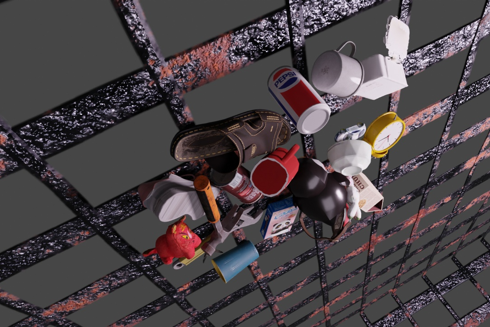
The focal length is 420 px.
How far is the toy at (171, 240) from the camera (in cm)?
98.7
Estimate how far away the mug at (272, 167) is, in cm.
92.3
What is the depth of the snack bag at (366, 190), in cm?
125.3
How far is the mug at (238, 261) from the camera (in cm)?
120.0
